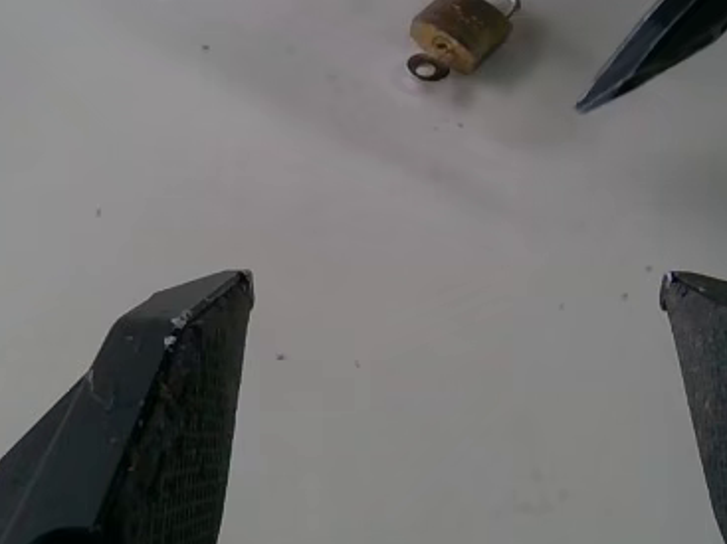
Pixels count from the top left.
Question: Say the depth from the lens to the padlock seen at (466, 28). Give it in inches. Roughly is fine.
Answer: 9 in

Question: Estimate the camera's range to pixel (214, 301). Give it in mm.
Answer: 86 mm

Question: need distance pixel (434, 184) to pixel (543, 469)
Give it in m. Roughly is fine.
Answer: 0.08 m

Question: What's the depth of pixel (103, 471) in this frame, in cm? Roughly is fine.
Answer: 6 cm

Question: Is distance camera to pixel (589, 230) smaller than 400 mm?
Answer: Yes

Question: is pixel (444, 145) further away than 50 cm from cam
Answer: No

